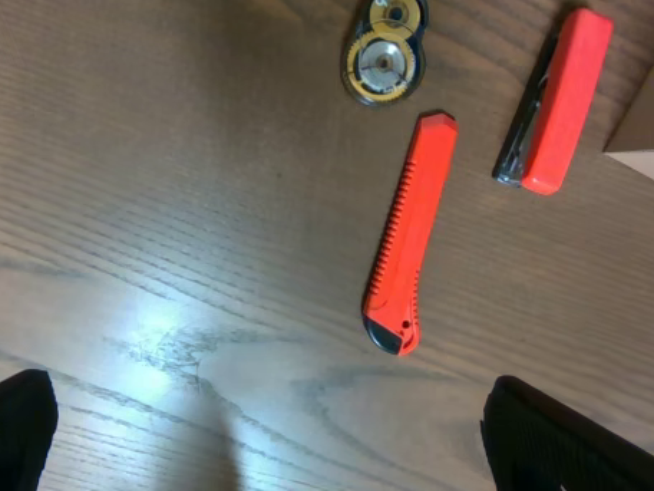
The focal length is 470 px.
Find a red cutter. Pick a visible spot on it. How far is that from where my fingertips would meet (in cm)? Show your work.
Where the fingertips would meet: at (261, 398), depth ~ 9.5 cm
Red cutter: at (389, 305), depth ~ 28.3 cm
Forward = object depth - fingertip depth = 28.3 - 9.5 = 18.8 cm
Right of the fingertips ~ 7.5 cm
Down from the fingertips ~ 0.9 cm
Straight-line distance = sqrt(forward**2 + right**2 + down**2) = sqrt(18.8**2 + 7.5**2 + 0.9**2) = 20.3 cm
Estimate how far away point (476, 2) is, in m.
0.274
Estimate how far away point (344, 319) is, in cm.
29.8
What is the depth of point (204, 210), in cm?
28.2
